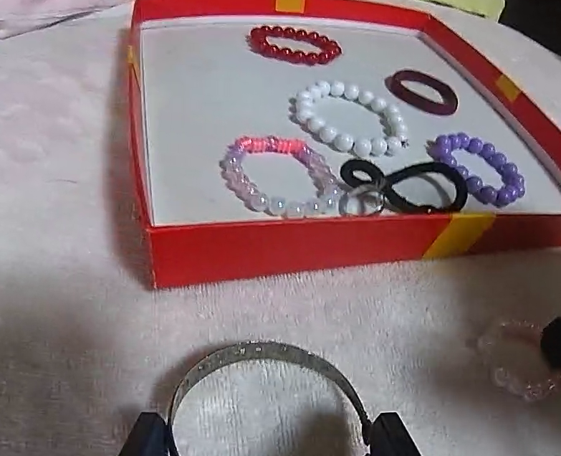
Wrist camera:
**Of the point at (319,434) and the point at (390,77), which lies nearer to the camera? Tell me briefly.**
That would be the point at (319,434).

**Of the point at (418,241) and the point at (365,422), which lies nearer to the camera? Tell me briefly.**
That would be the point at (365,422).

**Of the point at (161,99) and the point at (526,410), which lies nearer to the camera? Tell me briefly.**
That would be the point at (526,410).

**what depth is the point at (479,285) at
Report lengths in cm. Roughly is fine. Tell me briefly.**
Approximately 18 cm.

